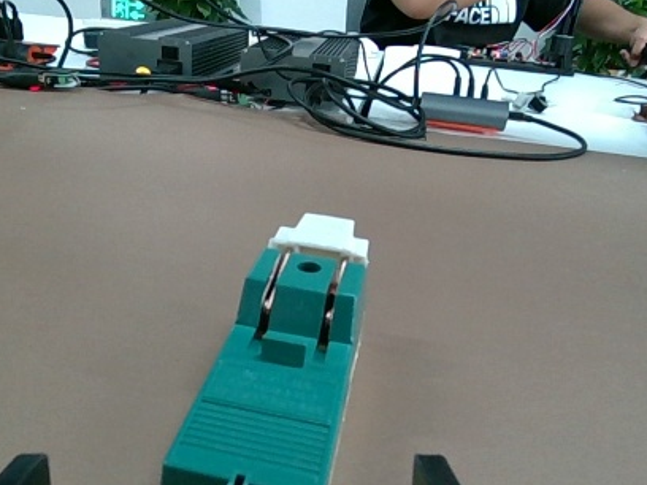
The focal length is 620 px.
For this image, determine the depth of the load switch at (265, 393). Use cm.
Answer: Its depth is about 18.4 cm.
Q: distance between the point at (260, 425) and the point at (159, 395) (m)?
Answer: Around 0.066 m.
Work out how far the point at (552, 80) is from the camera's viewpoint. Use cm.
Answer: Approximately 110.8 cm.
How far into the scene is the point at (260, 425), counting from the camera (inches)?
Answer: The point at (260, 425) sits about 6.8 in away.
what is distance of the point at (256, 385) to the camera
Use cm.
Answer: I'd say 18.7 cm.
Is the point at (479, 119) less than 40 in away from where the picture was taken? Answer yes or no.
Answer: yes
